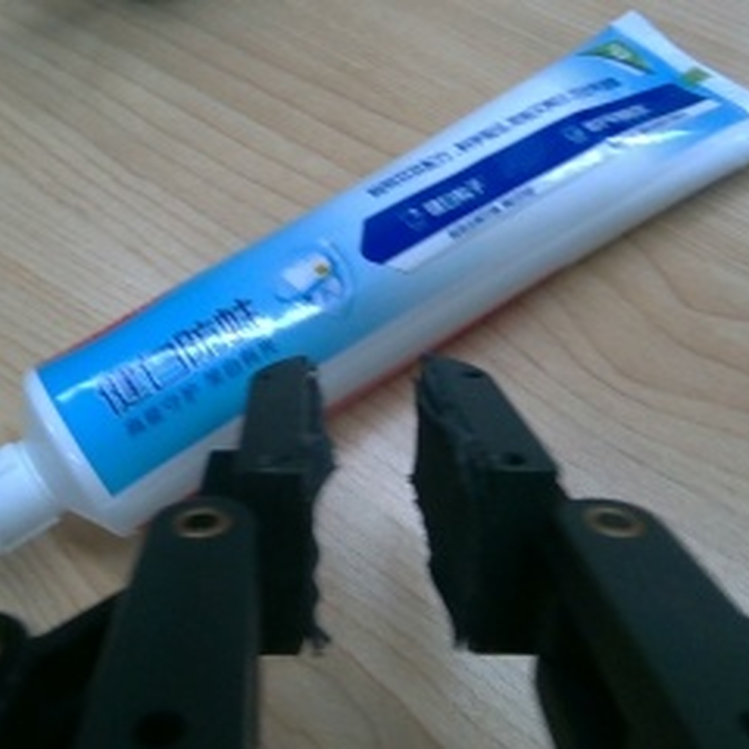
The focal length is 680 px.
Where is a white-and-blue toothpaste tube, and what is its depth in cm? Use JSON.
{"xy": [628, 126], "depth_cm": 15.8}
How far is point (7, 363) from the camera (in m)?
0.168
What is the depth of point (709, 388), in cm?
14.8
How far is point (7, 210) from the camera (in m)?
0.191
